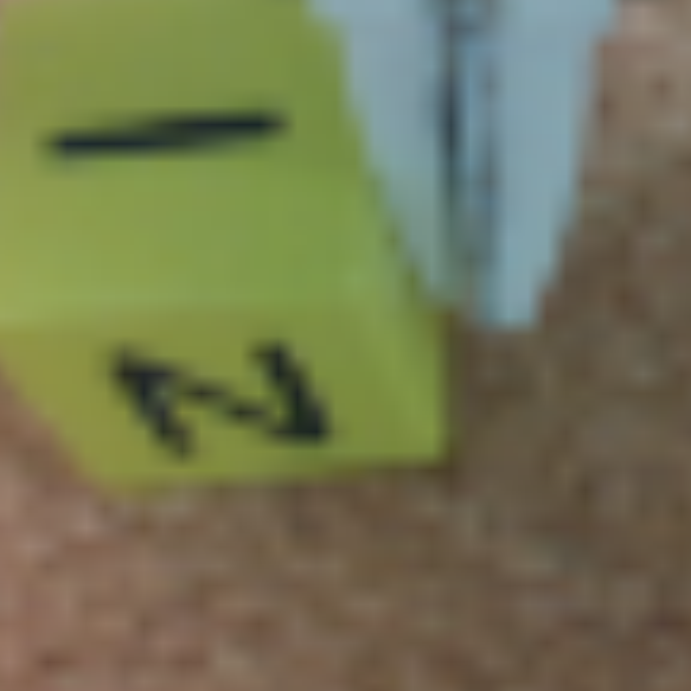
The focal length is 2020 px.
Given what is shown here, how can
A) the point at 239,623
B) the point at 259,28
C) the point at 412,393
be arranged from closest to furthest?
the point at 259,28 < the point at 239,623 < the point at 412,393

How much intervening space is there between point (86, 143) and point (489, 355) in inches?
2.01

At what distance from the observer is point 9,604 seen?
0.193 m

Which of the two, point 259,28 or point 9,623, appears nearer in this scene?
point 259,28

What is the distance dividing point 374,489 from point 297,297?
20 mm

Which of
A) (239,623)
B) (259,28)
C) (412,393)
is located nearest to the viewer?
(259,28)

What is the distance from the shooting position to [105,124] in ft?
0.533

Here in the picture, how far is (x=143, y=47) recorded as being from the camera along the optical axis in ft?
0.541

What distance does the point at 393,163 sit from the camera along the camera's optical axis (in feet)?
0.754

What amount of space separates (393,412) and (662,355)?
7.9 centimetres

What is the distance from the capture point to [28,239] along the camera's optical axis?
0.176 m

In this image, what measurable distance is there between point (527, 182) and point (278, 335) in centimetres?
3.3

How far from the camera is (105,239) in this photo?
17.9 centimetres

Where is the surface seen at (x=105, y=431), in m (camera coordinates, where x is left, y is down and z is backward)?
(0.031, 0.011, -0.273)

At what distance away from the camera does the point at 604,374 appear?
0.633 ft

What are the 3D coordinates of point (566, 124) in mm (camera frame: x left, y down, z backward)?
(-25, -25, -223)

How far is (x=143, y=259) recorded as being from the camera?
0.184 meters

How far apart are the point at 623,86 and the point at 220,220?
0.183ft

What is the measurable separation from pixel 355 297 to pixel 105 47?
49 mm

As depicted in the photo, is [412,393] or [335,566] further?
[412,393]

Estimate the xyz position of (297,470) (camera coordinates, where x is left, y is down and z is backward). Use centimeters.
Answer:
(0.4, 1.2, -19.2)

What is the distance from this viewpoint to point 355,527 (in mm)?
191
